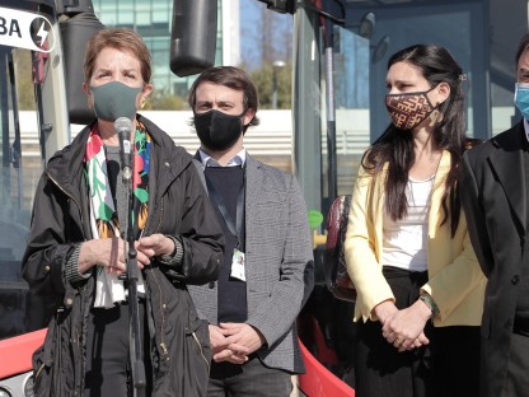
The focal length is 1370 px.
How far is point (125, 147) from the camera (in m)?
4.18
